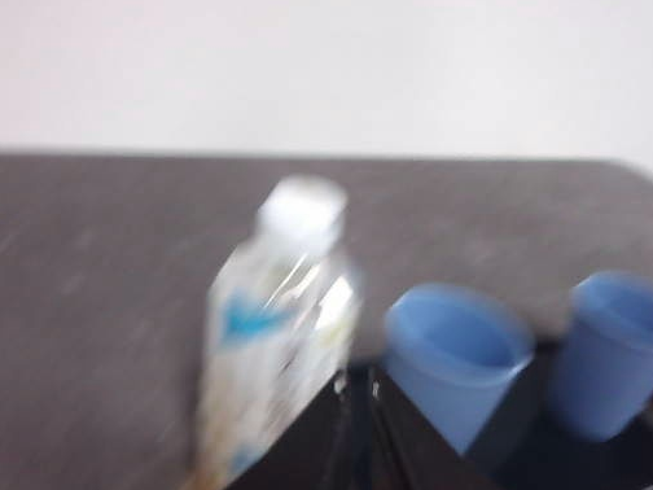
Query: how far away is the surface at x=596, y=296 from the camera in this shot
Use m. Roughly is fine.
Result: 0.45
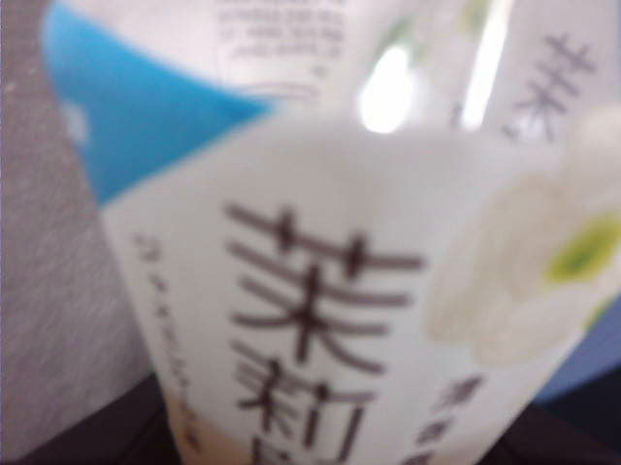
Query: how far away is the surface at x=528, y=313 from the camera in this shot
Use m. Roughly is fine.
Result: 0.06
